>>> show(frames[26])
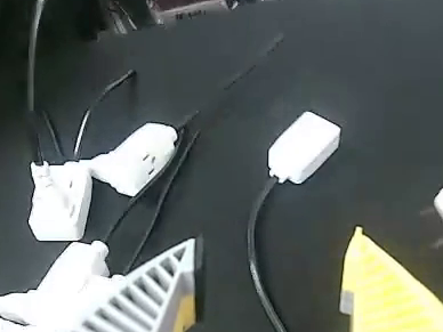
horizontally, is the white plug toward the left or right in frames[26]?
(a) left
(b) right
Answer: (b)
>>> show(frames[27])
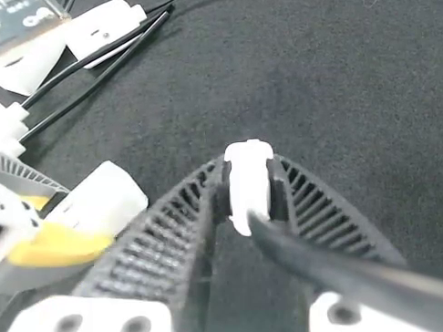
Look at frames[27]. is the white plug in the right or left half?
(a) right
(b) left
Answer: (b)
